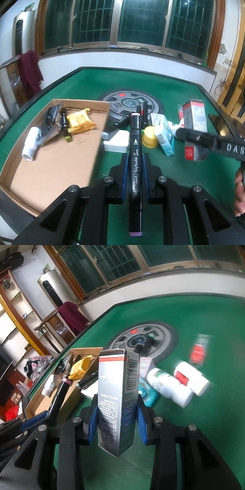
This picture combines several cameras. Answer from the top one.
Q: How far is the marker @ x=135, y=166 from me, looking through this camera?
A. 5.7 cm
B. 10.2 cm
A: B.
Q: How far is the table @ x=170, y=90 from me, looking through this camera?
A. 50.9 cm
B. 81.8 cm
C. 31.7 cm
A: A.
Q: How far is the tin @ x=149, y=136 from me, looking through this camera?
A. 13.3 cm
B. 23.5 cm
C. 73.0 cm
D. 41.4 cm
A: B.
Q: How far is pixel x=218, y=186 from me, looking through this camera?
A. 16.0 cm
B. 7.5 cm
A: A.
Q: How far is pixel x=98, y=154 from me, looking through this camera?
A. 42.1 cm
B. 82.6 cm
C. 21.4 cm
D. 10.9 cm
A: C.
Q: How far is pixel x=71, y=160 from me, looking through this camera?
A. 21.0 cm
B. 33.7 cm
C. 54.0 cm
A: A.
